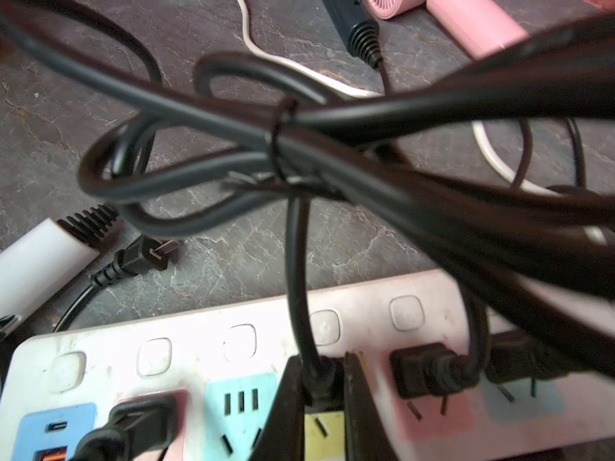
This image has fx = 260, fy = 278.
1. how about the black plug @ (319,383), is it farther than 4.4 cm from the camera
yes
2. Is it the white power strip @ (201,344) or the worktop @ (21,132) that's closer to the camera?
the white power strip
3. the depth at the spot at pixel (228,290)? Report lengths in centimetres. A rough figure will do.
17 cm
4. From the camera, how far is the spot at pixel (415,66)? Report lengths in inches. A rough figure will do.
9 in
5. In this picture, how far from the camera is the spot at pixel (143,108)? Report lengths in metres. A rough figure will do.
0.06 m
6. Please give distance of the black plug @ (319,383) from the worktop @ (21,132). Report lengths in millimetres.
321 mm
